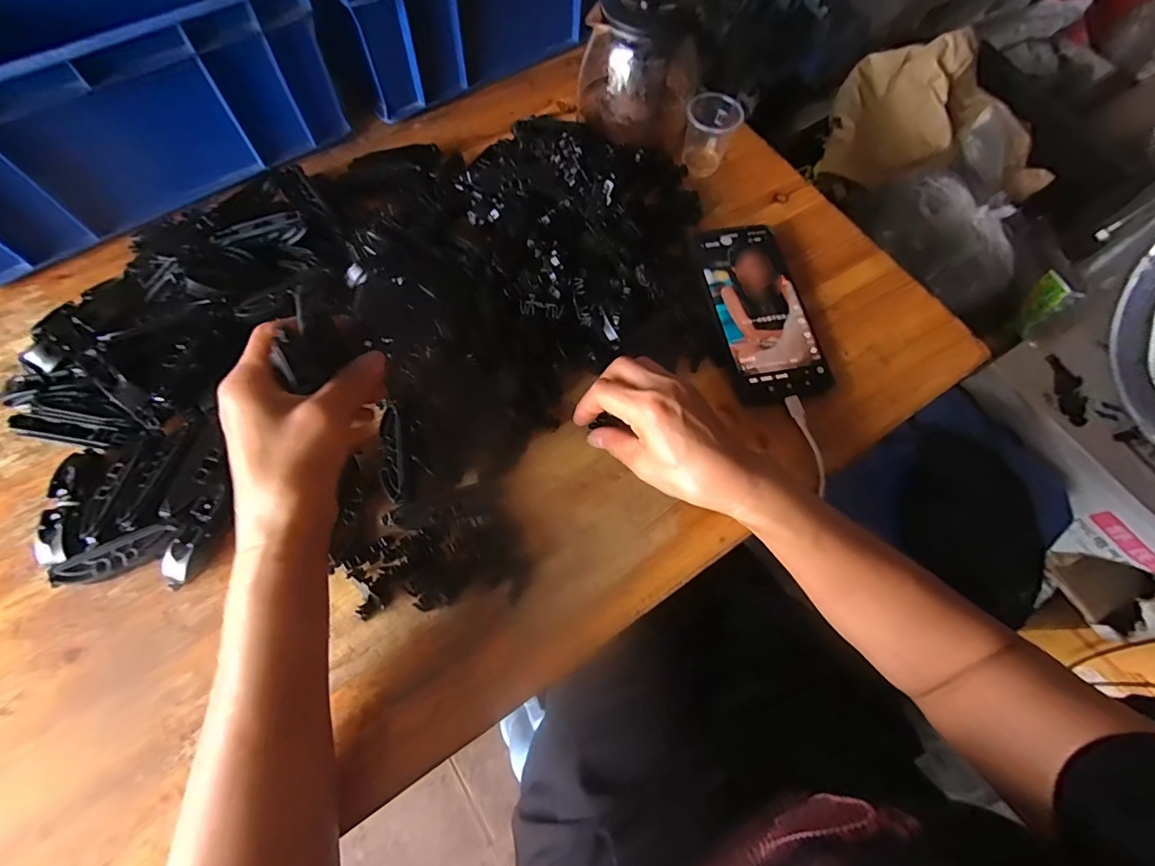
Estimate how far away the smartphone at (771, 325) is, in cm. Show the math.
Opposite edges: (724, 229), (787, 398)
Real span across the line of sight: about 14.9 cm
Span in the image = sqrt((787 - 724)^2 + (398 - 229)^2) = 180 px
Focal length: about 490 px
Depth = focal length * real span / span in the image = 490 * 14.9 / 180 = 40.6 cm
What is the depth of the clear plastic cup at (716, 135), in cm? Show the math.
Opposite edges: (734, 98), (689, 176)
Real span across the line of sight: about 8.5 cm
Span in the image = sqrt((734 - 689)^2 + (176 - 98)^2) = 90 px
Depth = focal length * real span / span in the image = 490 * 8.5 / 90 = 46.3 cm
